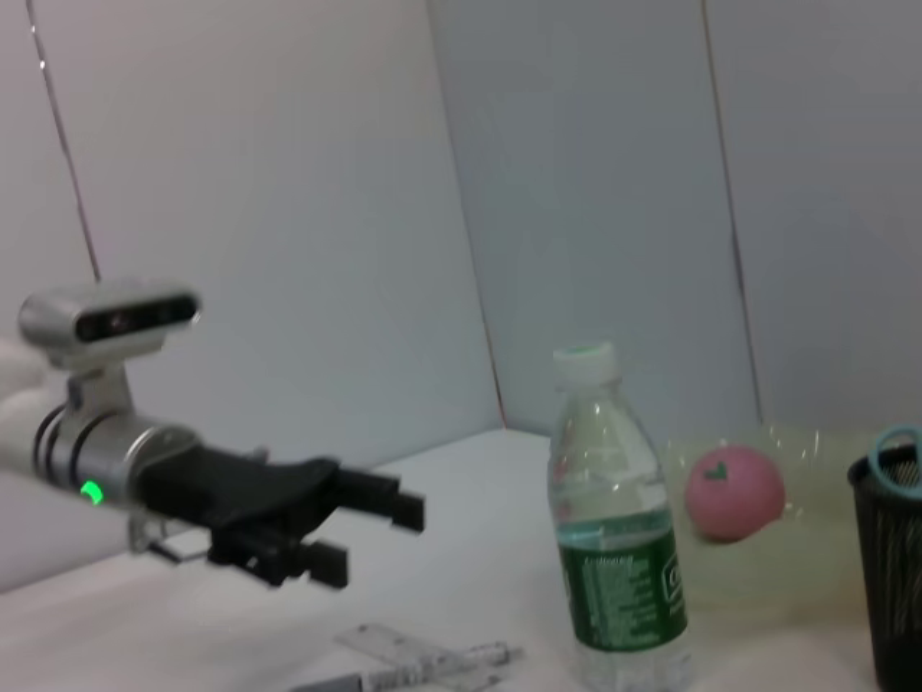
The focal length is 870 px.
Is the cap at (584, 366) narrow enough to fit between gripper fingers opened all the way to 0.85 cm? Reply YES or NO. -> NO
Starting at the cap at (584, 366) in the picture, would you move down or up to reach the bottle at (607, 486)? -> Down
